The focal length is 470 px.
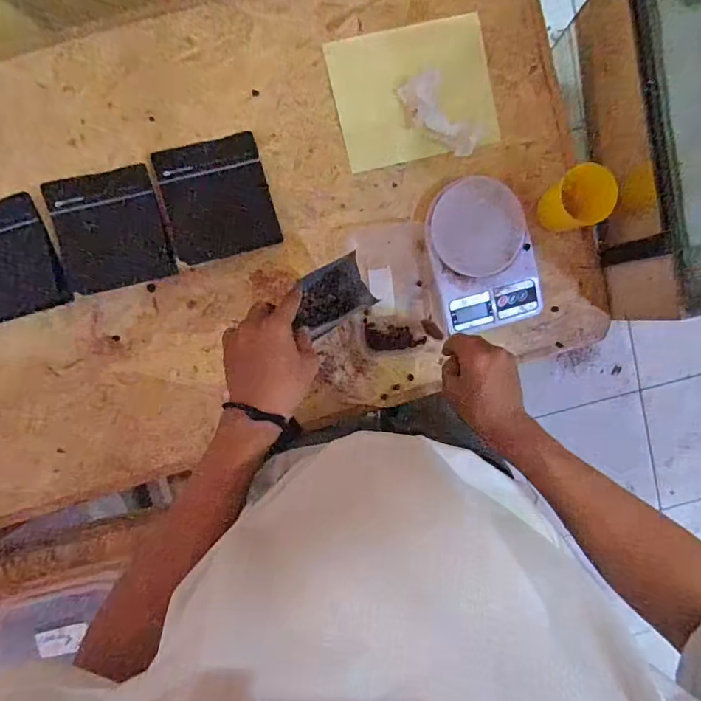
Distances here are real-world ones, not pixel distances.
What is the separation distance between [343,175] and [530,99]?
275 mm

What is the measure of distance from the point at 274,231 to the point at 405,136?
219 mm

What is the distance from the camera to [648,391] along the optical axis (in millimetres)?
1473

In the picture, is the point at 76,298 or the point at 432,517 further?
the point at 76,298

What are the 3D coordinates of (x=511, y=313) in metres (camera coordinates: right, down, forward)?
(0.229, -0.051, 0.653)

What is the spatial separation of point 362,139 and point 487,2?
9.84 inches

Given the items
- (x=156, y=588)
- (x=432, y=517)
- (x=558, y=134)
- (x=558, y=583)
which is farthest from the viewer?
(x=558, y=134)

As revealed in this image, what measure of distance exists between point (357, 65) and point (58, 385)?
0.591 m

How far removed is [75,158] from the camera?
0.655 m

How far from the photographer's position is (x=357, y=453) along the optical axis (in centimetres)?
37.7

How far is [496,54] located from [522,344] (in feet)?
1.293

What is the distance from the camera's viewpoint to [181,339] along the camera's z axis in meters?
0.675

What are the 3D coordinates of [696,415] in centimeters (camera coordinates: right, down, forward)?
(112.8, 21.0, 143.8)

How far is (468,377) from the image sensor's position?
1.569ft

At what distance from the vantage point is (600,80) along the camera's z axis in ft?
2.163

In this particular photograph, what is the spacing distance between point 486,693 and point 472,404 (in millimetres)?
309

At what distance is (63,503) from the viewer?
70.6 centimetres

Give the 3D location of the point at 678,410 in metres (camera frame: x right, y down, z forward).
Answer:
(1.064, 0.195, 1.439)

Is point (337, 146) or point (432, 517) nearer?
point (432, 517)

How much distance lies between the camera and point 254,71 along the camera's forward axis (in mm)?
652

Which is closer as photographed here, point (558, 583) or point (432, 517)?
point (558, 583)

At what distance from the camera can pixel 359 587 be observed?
274 mm

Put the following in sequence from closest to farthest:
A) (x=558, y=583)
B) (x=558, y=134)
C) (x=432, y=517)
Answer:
1. (x=558, y=583)
2. (x=432, y=517)
3. (x=558, y=134)
